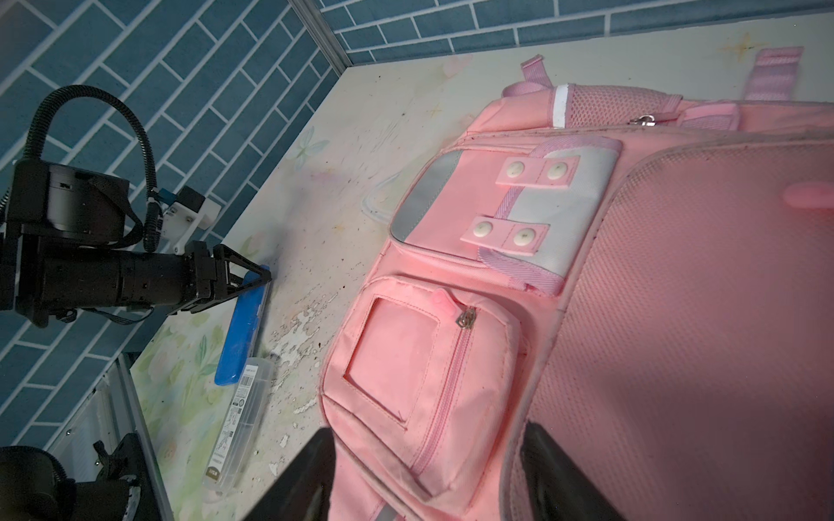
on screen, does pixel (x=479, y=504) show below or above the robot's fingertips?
Below
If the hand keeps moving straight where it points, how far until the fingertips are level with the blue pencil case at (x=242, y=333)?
9.9 in
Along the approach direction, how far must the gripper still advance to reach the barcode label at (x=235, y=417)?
6.4 in
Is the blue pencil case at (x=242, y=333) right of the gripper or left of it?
Left
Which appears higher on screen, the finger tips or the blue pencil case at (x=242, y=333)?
The blue pencil case at (x=242, y=333)
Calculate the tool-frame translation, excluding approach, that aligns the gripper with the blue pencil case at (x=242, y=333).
Left 9.6 in and down 6.2 in
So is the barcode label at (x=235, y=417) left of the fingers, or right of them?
Left
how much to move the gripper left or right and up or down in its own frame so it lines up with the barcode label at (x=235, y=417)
Left 8.4 in and down 7.9 in
